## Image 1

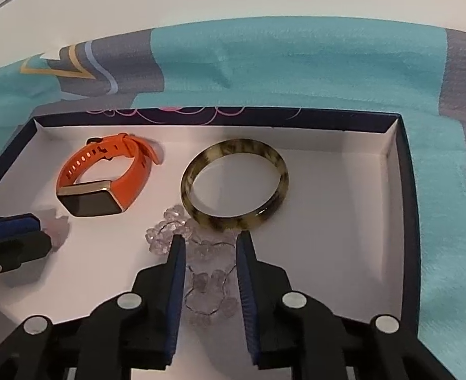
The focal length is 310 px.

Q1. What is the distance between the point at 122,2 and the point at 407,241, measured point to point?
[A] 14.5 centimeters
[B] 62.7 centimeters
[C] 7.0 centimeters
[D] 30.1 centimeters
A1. D

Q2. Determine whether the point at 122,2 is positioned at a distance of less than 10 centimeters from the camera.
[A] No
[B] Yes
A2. A

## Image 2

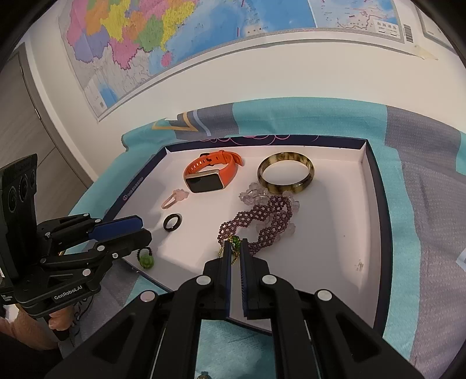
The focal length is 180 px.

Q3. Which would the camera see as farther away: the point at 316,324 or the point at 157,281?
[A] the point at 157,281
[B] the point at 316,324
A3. A

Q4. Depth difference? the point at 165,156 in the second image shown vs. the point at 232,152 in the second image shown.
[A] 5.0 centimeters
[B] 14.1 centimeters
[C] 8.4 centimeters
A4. A

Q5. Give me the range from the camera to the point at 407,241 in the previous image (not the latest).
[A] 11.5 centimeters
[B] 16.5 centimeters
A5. A

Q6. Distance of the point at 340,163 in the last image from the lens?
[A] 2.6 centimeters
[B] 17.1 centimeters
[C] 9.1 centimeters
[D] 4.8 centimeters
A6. B

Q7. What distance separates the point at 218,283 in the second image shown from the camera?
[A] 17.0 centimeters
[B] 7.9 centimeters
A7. B

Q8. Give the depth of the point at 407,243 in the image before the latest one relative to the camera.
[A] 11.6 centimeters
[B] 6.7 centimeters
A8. A

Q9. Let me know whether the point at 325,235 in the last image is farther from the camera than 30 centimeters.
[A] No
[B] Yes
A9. A

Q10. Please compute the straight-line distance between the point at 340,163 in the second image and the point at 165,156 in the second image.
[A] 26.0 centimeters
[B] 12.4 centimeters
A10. A

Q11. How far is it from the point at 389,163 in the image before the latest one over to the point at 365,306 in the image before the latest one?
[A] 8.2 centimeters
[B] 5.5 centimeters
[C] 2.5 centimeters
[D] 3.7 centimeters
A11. A

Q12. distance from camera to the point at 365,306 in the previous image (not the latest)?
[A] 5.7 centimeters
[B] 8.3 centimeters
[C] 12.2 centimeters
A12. C

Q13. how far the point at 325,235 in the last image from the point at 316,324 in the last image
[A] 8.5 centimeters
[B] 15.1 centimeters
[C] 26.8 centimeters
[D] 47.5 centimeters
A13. A

